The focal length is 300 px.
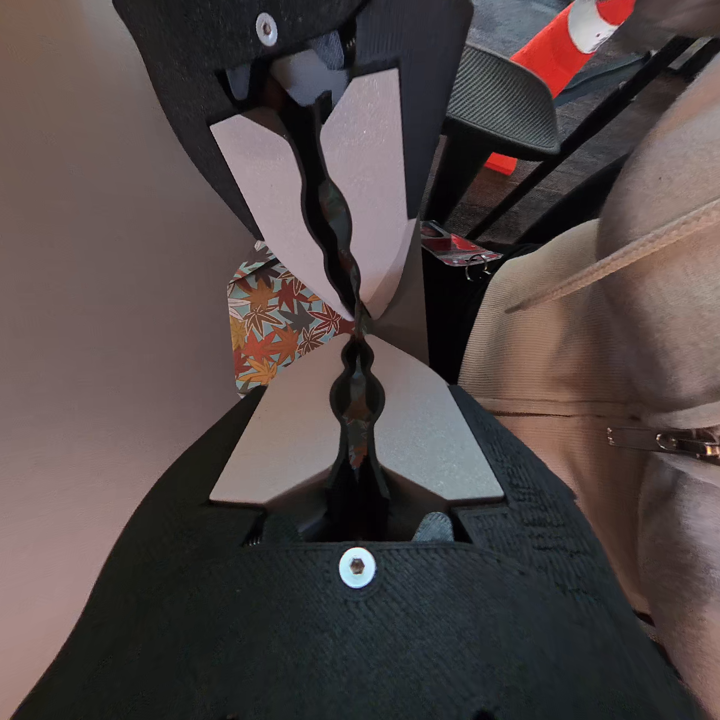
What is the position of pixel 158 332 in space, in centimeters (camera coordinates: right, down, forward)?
(-9.2, -1.3, 13.9)

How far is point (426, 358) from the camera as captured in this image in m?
0.170

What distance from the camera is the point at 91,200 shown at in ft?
0.467

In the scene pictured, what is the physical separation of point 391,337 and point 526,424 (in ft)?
0.315

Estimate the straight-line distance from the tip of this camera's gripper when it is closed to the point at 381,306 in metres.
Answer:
0.020

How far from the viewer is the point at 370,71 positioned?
8.3cm

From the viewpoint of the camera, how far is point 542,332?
0.188 m

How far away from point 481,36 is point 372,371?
6.113 feet

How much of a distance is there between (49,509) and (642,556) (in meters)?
0.230

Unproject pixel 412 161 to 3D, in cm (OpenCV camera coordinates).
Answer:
(1.7, -6.3, 9.5)

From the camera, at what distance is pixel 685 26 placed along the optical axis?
16.7 cm

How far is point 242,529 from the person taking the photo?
58 millimetres

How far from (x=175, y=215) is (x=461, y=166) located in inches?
13.12

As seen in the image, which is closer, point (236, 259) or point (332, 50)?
point (332, 50)

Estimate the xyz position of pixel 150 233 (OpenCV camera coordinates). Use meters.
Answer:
(-0.101, -0.061, 0.146)

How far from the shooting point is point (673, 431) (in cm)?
9.6

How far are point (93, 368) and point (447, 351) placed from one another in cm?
22.8

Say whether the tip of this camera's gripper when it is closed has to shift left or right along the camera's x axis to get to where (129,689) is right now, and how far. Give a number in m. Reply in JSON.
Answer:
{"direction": "left", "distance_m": 0.028}

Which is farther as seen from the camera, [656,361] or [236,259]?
[236,259]

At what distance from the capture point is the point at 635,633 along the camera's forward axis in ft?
0.149

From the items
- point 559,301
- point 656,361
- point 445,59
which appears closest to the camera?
point 445,59

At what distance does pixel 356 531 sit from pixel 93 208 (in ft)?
0.643

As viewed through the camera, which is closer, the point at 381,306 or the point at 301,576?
the point at 301,576

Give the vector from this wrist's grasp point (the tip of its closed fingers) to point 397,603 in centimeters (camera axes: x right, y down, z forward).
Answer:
(0.6, 4.6, -9.8)

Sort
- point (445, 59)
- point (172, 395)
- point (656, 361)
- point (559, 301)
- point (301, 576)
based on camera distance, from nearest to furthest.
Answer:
point (301, 576) → point (445, 59) → point (656, 361) → point (172, 395) → point (559, 301)

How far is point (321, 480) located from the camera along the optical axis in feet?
0.221

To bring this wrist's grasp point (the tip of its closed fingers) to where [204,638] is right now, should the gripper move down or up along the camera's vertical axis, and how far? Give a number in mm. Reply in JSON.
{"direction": "down", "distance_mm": 49}
